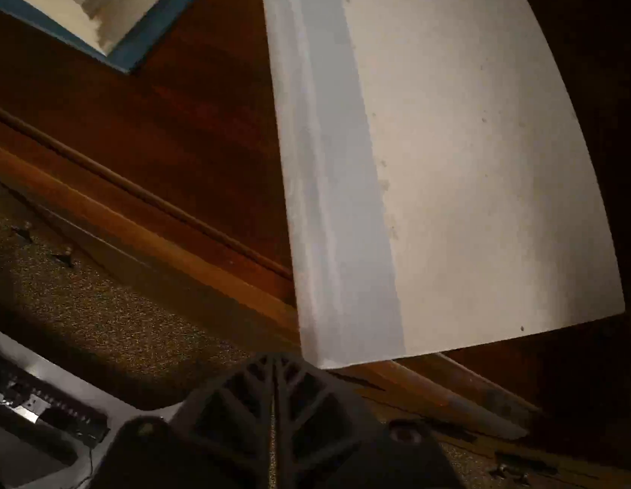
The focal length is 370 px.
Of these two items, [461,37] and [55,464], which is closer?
[461,37]

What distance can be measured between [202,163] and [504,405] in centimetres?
20.1

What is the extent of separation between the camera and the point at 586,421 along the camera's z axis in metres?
0.174

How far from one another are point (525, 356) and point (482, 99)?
0.461ft

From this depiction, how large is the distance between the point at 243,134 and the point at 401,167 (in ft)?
0.247

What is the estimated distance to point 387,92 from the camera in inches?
7.01

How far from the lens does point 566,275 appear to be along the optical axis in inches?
7.49

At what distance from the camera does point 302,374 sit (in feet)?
0.330

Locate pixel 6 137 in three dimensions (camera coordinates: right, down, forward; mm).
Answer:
(-145, -52, 146)

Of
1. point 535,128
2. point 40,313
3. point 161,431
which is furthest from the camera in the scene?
point 40,313

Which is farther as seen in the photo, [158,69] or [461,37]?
[461,37]

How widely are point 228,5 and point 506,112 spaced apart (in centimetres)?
16.3

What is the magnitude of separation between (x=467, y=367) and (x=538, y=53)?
20.7cm

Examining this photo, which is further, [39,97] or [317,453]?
[39,97]

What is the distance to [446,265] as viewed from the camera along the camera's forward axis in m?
0.162

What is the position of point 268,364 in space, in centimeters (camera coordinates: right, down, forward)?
(-1.3, 3.5, 10.6)

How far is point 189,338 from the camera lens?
2.758ft

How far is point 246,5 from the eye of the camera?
0.631 ft

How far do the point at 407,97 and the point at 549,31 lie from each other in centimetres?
18.2

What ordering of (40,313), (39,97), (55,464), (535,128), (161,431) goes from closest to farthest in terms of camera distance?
(161,431)
(39,97)
(535,128)
(55,464)
(40,313)

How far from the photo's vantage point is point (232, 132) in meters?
0.172

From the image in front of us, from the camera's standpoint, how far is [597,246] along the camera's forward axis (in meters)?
0.204

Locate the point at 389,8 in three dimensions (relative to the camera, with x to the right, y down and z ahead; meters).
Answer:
(0.042, -0.130, 0.197)
